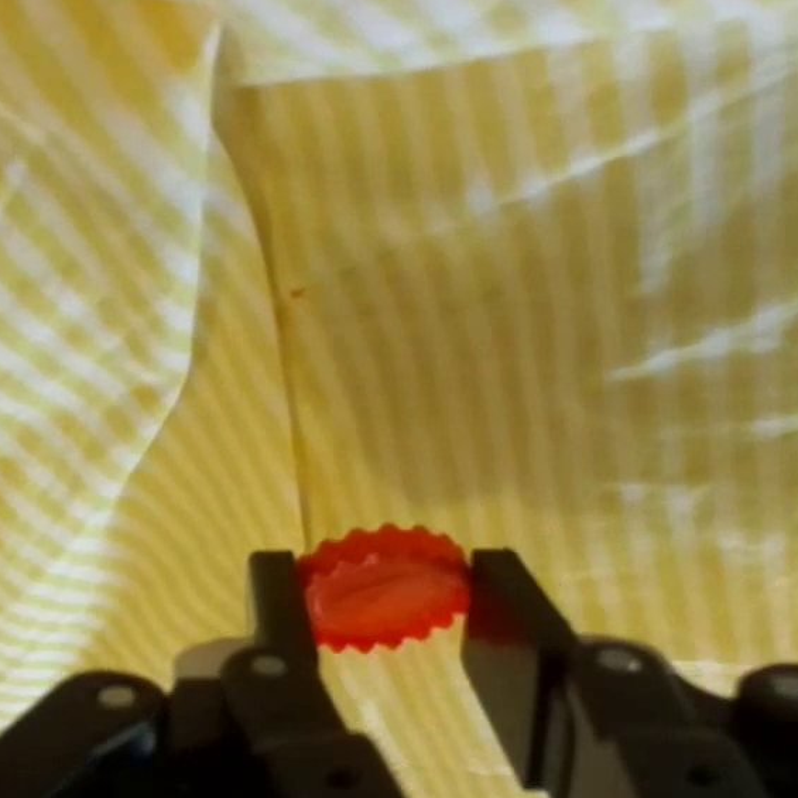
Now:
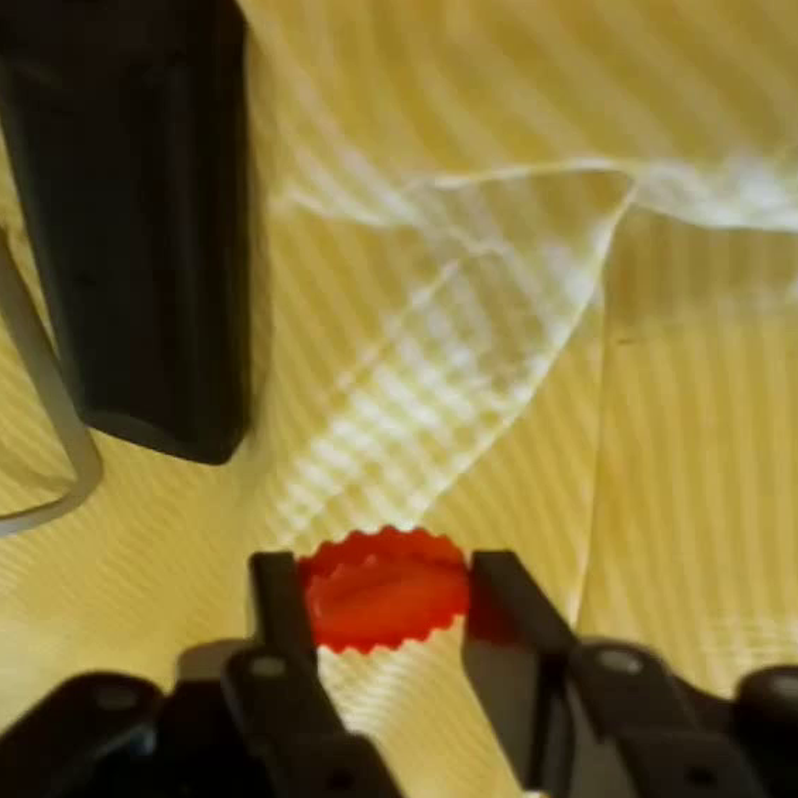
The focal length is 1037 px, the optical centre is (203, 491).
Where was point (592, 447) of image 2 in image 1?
[283, 433]
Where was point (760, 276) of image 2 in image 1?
[426, 184]
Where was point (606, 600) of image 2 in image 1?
hidden
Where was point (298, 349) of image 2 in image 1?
out of view
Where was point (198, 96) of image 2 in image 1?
out of view
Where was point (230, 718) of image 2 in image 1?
on the gripper
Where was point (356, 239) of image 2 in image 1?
out of view
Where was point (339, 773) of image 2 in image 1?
on the gripper
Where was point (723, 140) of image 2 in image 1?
out of view
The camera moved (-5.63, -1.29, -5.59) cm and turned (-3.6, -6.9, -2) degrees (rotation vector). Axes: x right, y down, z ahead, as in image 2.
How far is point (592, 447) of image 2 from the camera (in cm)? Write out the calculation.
In image 1: (283, 433)
Lens distortion: small
Without the rotation = (283, 433) rotated by (3.6, 6.9, 2) degrees = (414, 371)
Shift in x = 414 - 592 = -178 px
Pixels from centre = 414 - 203 = 211 px
Depth = (focal length × move right - pixels from centre × move ahead) / shift = (1037 × (-5.63) - 211 × (-5.59)) / (-178) = (-5838.31 - (-1179.49)) / (-178) = -4658.82 / (-178) = 26.2 cm
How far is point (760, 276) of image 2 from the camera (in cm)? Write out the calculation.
In image 1: (426, 184)
Lens distortion: small
Without the rotation = (426, 184) rotated by (3.6, 6.9, 2) degrees = (580, 110)
Shift in x = 580 - 760 = -180 px
Pixels from centre = 580 - 203 = 377 px
Depth = (focal length × move right - pixels from centre × move ahead) / shift = (1037 × (-5.63) - 377 × (-5.59)) / (-180) = (-5838.31 - (-2107.43)) / (-180) = -3730.88 / (-180) = 20.7 cm
